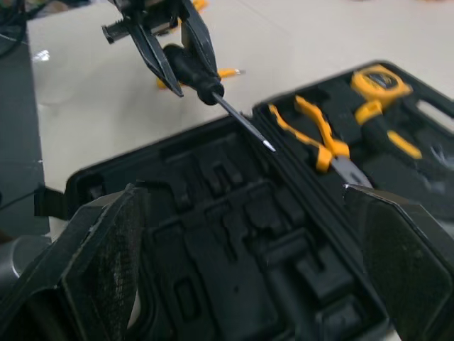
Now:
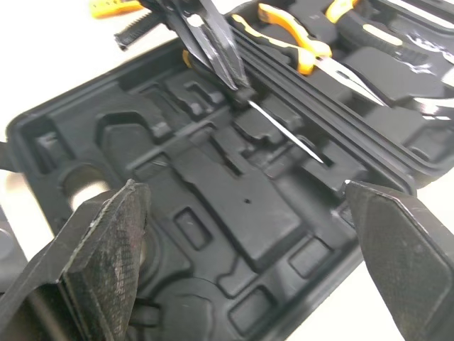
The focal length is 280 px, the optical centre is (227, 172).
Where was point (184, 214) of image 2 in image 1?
[184, 283]
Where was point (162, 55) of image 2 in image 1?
[199, 134]
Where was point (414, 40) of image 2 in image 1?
[436, 152]
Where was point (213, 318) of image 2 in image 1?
out of view
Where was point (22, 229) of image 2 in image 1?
hidden
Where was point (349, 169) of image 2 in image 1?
[338, 277]
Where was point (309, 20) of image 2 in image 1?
[337, 118]
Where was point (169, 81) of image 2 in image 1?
[201, 158]
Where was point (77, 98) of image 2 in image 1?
[125, 162]
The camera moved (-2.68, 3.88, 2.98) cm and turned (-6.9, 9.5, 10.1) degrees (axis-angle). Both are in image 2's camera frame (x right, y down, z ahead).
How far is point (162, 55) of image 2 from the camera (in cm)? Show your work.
Match in image 1: (199, 134)
Lens distortion: small
Corrected for the turn = (199, 134) rotated by (6.9, -9.5, -10.1) degrees = (140, 107)
Disparity in y = 107 - 55 = 52 px
Pixels from centre = 107 - 172 = -65 px
Depth = (focal length * move down - pixels from centre * move ahead) / disparity = (280 * 3.88 - (-65) * 2.98) / 52 = (1086.4 - (-193.7)) / 52 = 1280.1 / 52 = 24.6 cm
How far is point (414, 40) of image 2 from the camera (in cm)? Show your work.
Match in image 1: (436, 152)
Lens distortion: small
Corrected for the turn = (436, 152) rotated by (6.9, -9.5, -10.1) degrees = (366, 92)
Disparity in y = 92 - 40 = 52 px
Pixels from centre = 92 - 172 = -80 px
Depth = (focal length * move down - pixels from centre * move ahead) / disparity = (280 * 3.88 - (-80) * 2.98) / 52 = (1086.4 - (-238.4)) / 52 = 1324.8 / 52 = 25.5 cm
